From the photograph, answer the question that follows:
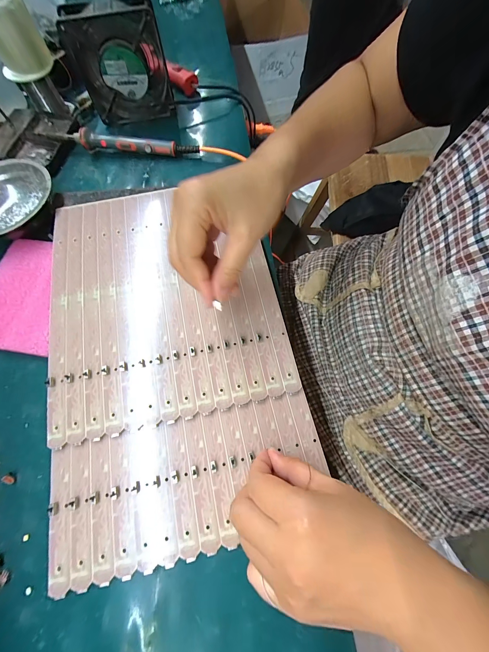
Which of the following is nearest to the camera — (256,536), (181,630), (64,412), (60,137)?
(256,536)

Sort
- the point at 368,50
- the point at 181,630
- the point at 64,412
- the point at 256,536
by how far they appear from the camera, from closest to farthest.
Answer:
the point at 256,536, the point at 181,630, the point at 64,412, the point at 368,50

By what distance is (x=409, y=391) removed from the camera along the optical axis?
273 millimetres

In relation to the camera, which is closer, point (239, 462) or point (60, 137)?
point (239, 462)

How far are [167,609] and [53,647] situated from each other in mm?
88

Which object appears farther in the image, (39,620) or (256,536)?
(39,620)

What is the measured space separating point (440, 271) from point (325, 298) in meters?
0.19

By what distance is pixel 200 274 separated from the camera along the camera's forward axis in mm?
202

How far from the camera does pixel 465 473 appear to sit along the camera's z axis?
26.6cm

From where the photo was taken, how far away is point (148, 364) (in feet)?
0.85

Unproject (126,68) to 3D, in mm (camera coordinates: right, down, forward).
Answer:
(-166, -362, 365)

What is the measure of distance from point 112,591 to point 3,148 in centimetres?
56.9

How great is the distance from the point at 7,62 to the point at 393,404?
2.206ft

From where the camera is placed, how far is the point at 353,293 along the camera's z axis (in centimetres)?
32.5

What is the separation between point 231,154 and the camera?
1.223 feet

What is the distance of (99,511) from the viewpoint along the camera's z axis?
0.725 ft

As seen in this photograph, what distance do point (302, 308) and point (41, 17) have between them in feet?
2.35

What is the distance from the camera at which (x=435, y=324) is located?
0.21 meters

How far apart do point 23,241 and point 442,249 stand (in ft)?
1.48

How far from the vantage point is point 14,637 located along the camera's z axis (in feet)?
0.64

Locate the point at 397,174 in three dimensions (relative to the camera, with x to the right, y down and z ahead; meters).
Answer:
(0.391, -0.388, 0.663)

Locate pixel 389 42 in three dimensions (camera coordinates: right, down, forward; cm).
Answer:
(14.7, -28.6, 26.2)

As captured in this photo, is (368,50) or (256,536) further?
(368,50)
